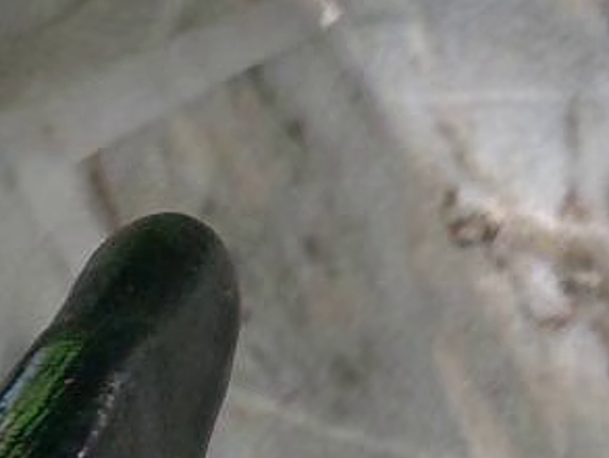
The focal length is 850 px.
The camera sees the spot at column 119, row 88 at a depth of 35 in.
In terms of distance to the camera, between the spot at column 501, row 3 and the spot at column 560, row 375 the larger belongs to the spot at column 501, row 3.
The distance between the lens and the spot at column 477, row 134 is 32 in.
